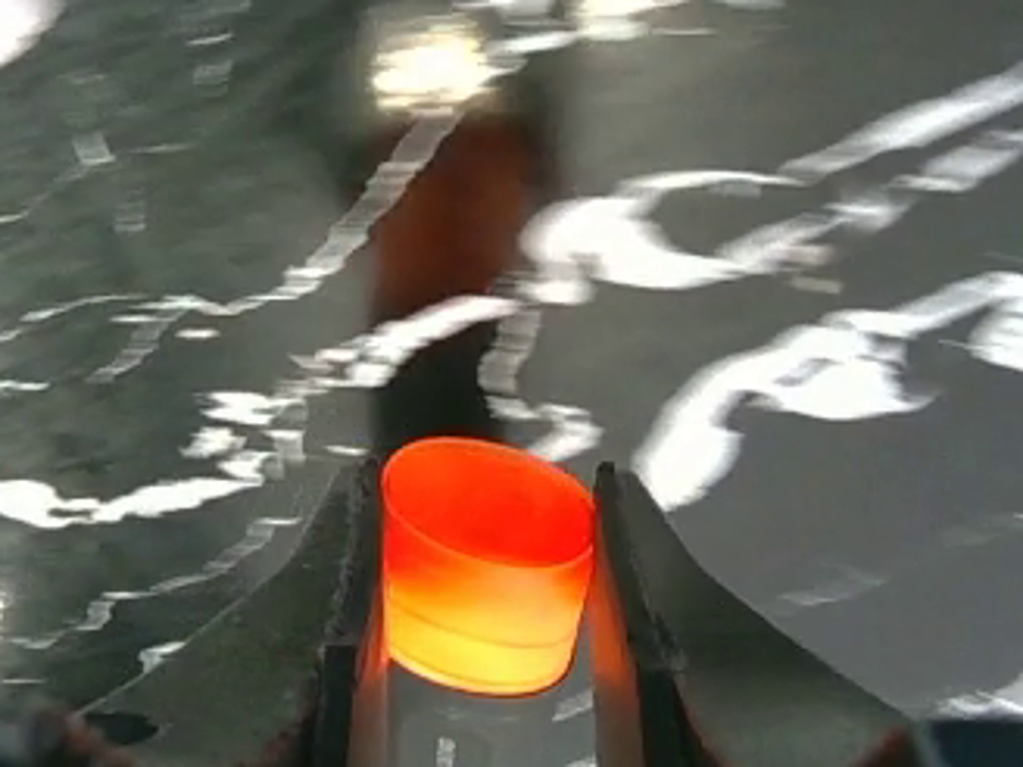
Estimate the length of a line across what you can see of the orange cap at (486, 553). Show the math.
True size: about 2.9 cm
Edge pixels: (486, 441), (486, 693)
Size in pixels = 693 - 441 = 252 px
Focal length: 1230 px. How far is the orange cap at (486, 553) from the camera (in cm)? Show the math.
Depth = focal length * true size / size in pixels = 1230 * 2.9 / 252 = 14.2 cm
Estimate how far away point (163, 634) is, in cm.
21.7
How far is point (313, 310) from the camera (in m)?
0.170
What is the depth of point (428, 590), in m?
0.130
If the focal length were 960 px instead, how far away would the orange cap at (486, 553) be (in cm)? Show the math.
Depth = focal length * true size / size in pixels = 960 * 2.9 / 252 = 11.0 cm
